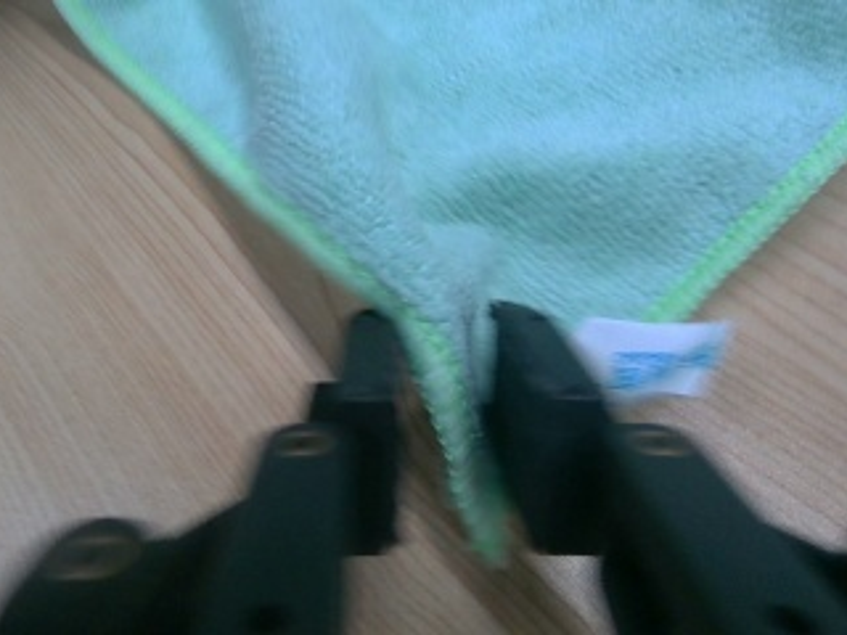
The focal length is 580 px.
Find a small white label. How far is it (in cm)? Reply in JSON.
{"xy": [652, 361], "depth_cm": 9.3}
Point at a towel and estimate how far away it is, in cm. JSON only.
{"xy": [551, 154], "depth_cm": 11.8}
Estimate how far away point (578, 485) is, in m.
0.072
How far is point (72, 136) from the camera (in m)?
0.170
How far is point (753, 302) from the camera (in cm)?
11.9
